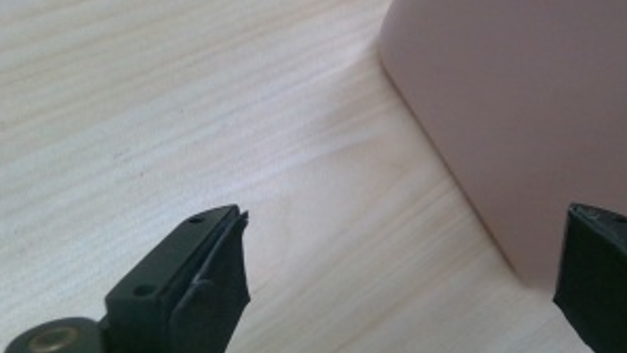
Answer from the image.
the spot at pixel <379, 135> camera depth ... 20.4 centimeters
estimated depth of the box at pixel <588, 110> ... 11.9 centimeters
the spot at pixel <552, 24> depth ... 11.6 centimeters
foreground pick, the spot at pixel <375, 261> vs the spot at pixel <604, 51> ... the spot at pixel <604, 51>
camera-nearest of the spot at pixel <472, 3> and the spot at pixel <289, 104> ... the spot at pixel <472, 3>
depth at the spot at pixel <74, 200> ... 18.0 centimeters
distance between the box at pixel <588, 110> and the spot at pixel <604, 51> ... 1.9 centimeters
